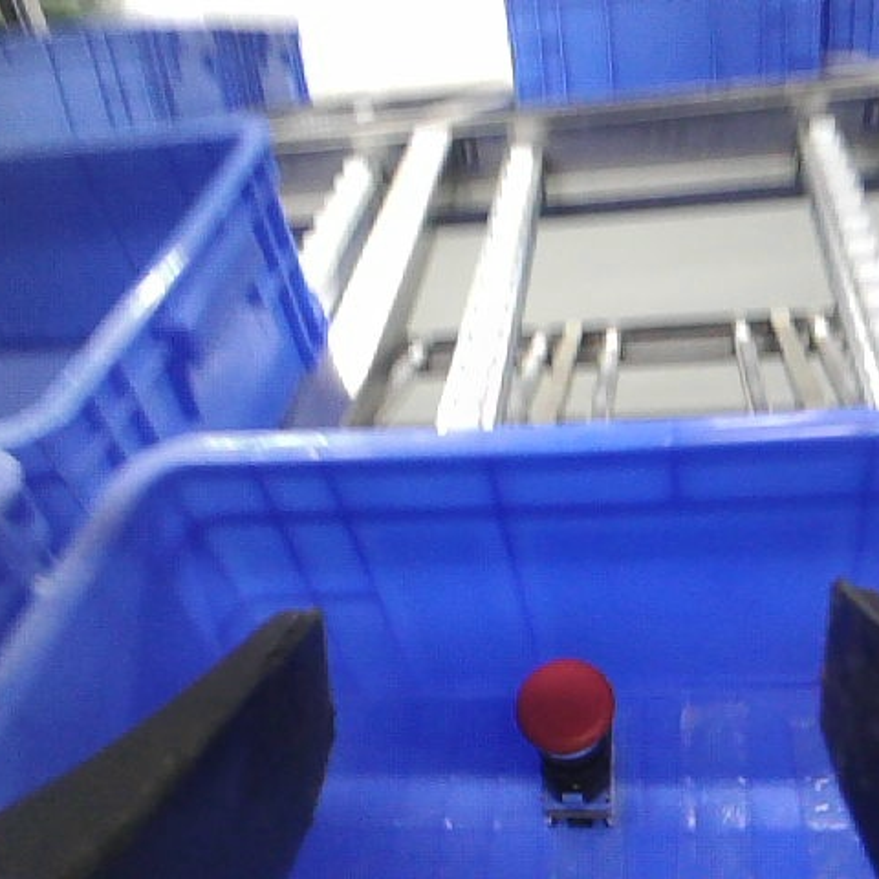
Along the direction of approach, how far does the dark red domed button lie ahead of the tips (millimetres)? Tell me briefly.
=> The dark red domed button: 193 millimeters.
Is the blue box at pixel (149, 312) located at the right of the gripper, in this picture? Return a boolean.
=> False
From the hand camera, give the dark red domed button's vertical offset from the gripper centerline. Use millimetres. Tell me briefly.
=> 153 millimeters down relative to the gripper axis.
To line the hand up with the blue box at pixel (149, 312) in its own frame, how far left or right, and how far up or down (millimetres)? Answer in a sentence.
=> You'd move 208 millimeters left and 38 millimeters down.
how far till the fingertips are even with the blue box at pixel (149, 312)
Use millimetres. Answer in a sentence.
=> That'd be 342 millimeters.
